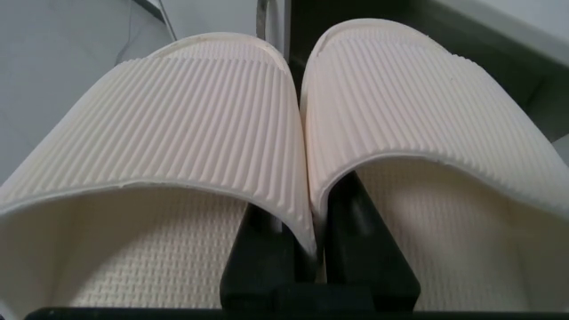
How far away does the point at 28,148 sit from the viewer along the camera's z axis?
45.49 inches
